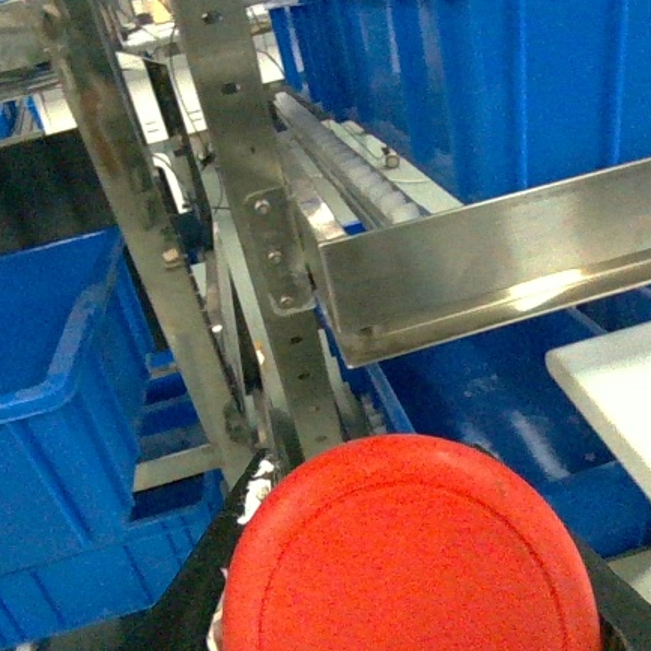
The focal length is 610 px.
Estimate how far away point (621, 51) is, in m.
0.365
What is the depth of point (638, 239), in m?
0.423
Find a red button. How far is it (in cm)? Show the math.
Pixel: (412, 573)
Edges: (233, 556), (581, 556)
Span in the image = 581 − 233 = 348 px
Actual span ≈ 3.7 cm
Depth = focal length × actual span / span in the image = 610 × 3.7 / 348 = 6.5 cm
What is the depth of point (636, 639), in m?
0.061
